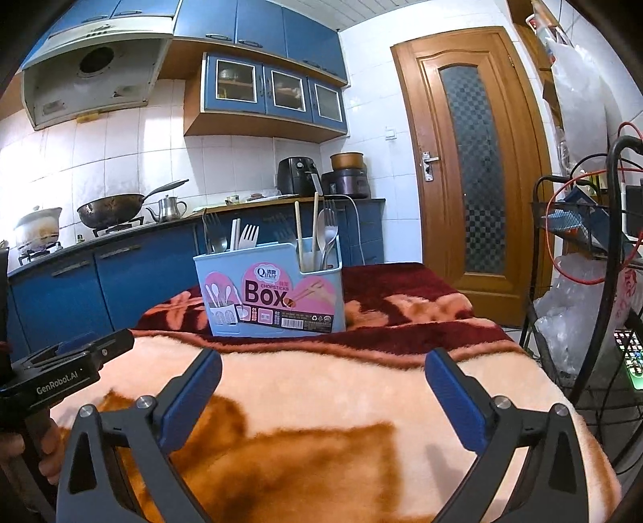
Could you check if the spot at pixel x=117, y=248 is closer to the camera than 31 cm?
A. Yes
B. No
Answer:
B
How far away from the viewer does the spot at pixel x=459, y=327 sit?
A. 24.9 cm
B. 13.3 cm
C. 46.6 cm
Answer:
A
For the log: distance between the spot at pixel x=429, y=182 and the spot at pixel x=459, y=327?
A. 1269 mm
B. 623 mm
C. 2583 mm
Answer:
A
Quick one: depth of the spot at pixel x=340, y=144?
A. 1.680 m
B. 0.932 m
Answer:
A
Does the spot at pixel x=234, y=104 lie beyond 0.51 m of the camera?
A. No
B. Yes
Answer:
B
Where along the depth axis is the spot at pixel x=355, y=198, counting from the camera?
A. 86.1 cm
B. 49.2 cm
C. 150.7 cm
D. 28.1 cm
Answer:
C
